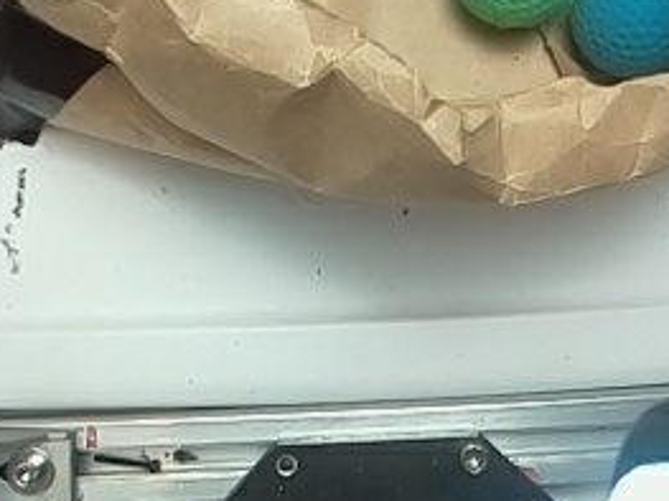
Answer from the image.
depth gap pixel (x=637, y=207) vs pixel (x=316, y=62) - 5 inches.
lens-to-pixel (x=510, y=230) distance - 11 inches.
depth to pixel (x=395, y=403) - 11 inches.
